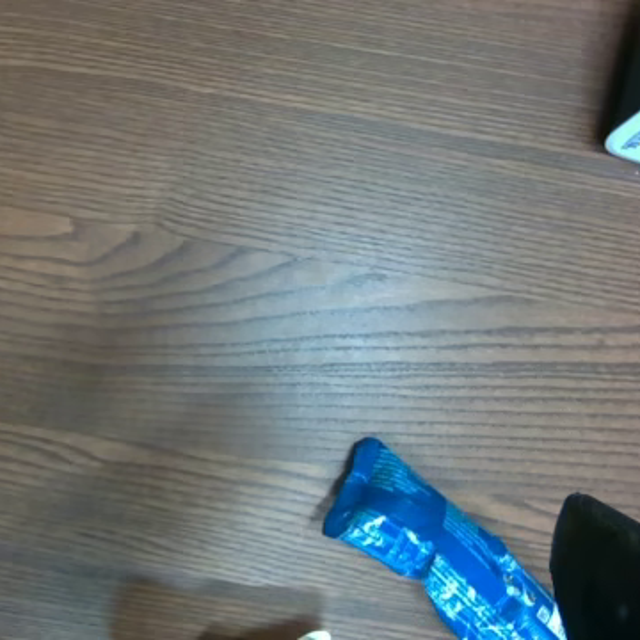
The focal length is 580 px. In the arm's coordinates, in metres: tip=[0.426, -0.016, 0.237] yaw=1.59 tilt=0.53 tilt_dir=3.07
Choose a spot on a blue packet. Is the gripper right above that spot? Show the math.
Blue packet: pixel (392, 516)
Where the gripper would land: (215, 410)
Gap right in the image ≈ 0.096 m
Gap up in the image ≈ -0.054 m
Image right, in the arm's axes = (cos(yaw), sin(yaw)) = (cos(1.59), sin(1.59)) = (-0.019, 1.000)
Image up, in the arm's axes = (-sin(yaw), cos(yaw)) = (-1.000, -0.019)
Move = gap right × image right + gap up × image up = 0.096 × (-0.019, 1.000) + (-0.054) × (-1.000, -0.019) = (0.052, 0.097) m
New position = tip + move = (0.426, -0.016) + (0.052, 0.097) = (0.478, 0.081) m
Length of the move = √(0.052² + 0.097²) = 0.110 m
Lined up (within 0.02 m)? 0.110 ≥ 0.02, so no
